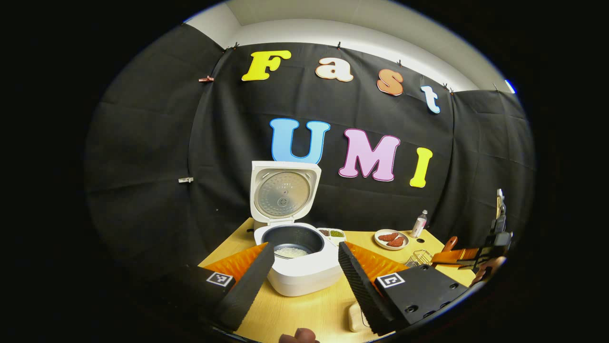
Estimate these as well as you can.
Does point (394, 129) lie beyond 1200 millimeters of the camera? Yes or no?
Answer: No.
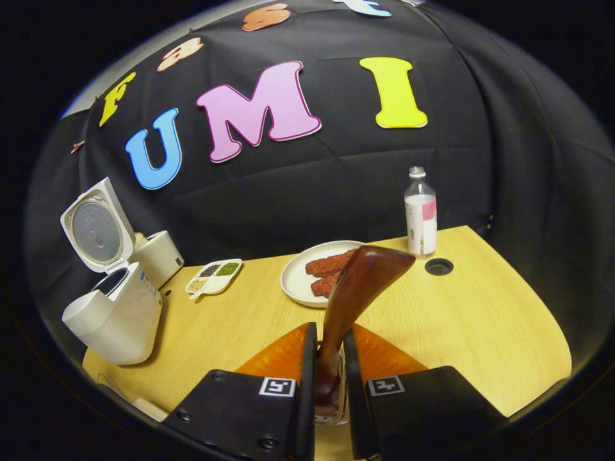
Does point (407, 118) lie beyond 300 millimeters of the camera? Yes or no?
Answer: Yes.
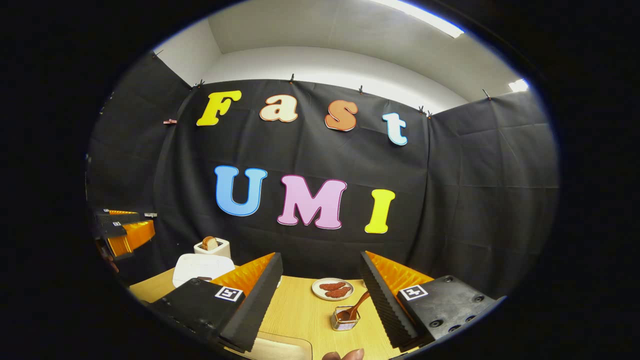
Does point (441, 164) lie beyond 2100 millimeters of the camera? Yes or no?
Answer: No.
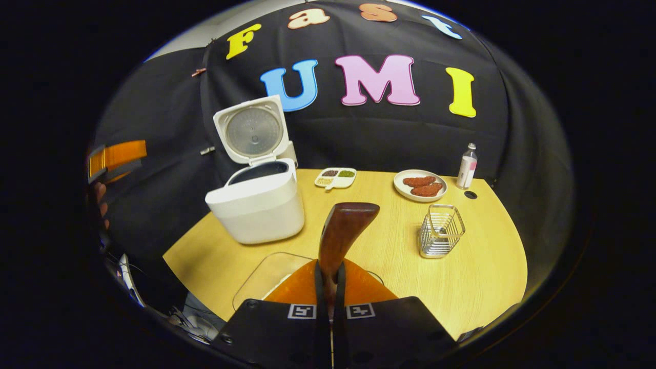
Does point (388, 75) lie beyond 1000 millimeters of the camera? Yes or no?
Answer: No.
